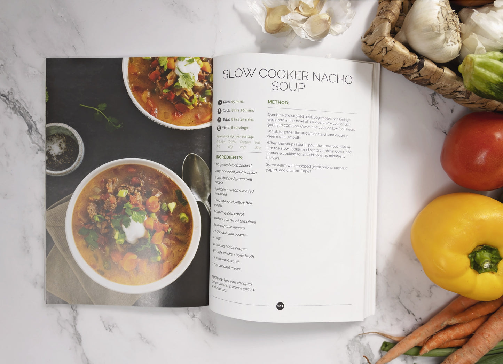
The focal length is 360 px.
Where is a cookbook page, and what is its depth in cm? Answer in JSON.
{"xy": [293, 188], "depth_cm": 30.6}
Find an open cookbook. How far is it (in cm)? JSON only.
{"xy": [213, 184], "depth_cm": 31.5}
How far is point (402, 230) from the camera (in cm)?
32.9
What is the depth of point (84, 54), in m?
0.323
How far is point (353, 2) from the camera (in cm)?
31.8
